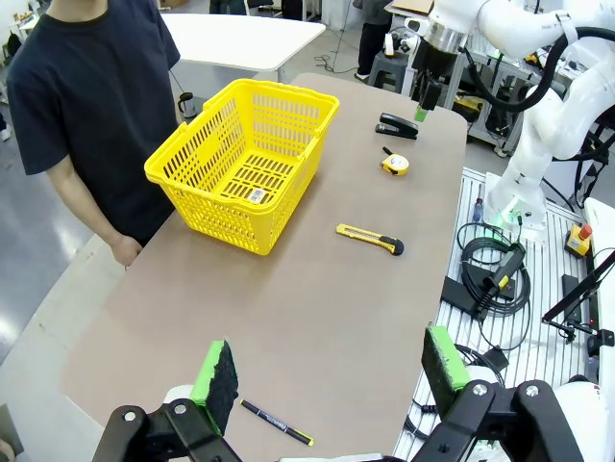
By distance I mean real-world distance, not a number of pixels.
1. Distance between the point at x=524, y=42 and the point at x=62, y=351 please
81.3 inches.
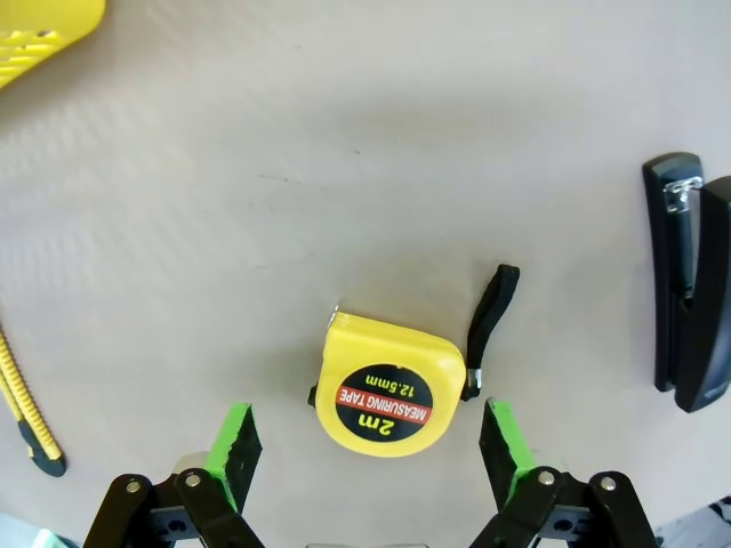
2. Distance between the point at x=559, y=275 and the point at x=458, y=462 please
4.3 inches.
